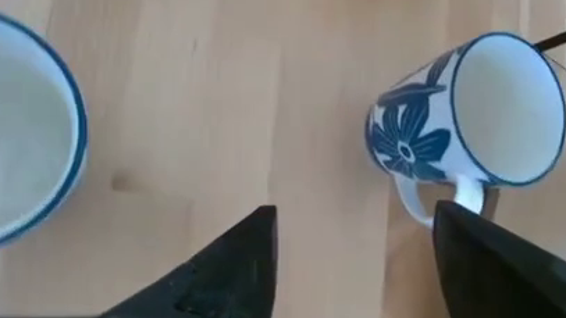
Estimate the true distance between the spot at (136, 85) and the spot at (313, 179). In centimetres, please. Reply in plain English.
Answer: About 12.7 centimetres.
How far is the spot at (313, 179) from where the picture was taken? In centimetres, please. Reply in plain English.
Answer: Maybe 30.6 centimetres.
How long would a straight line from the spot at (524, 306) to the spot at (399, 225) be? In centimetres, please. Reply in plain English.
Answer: I get 26.4 centimetres.
